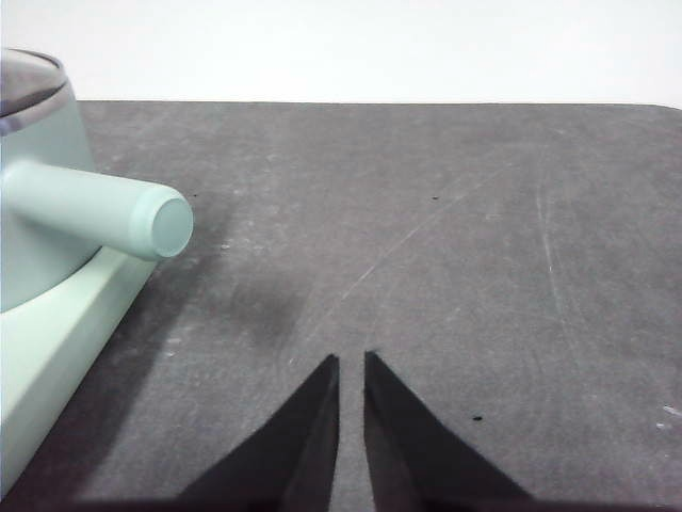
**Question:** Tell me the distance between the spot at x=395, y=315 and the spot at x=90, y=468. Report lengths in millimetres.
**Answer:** 184

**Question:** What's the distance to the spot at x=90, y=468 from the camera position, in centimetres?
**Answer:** 22.2

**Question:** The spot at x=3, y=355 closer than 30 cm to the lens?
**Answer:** yes

